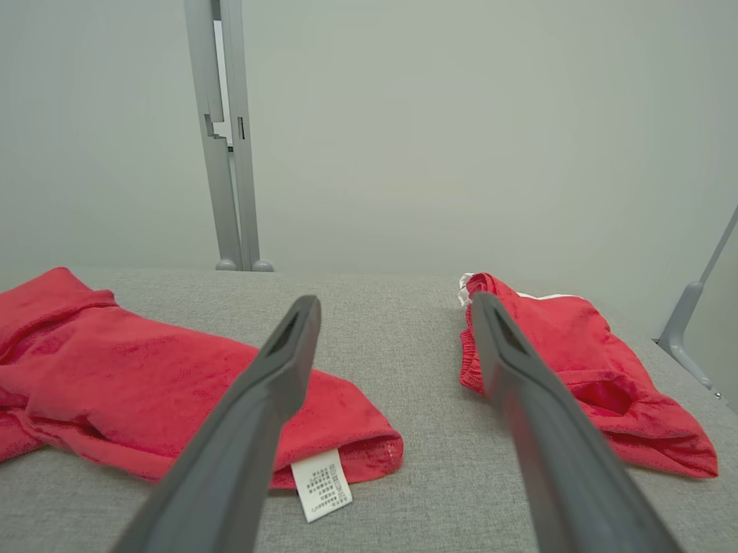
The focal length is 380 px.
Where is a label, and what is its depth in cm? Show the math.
Pixel: (318, 475)
Edges: (313, 456), (330, 512)
Size in the image = sqrt((330 - 313)**2 + (512 - 456)**2) = 59 px
Actual size ~ 3.0 cm
Depth = focal length * actual size / size in the image = 380 * 3.0 / 59 = 19.3 cm
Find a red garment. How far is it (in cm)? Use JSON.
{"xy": [653, 432], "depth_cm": 23.5}
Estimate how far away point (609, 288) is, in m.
0.820
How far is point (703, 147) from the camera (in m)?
0.689
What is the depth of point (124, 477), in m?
0.203
